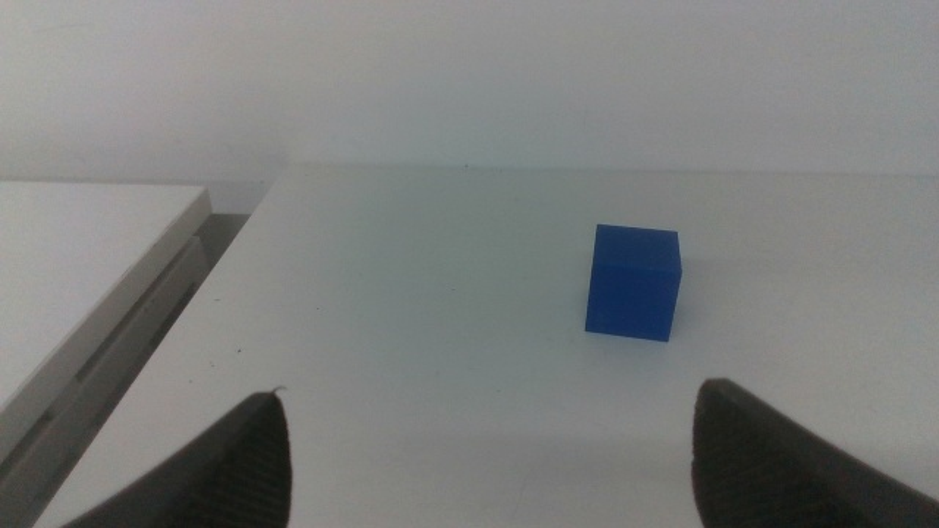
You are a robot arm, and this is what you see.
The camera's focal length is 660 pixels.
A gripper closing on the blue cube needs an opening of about 5 centimetres.
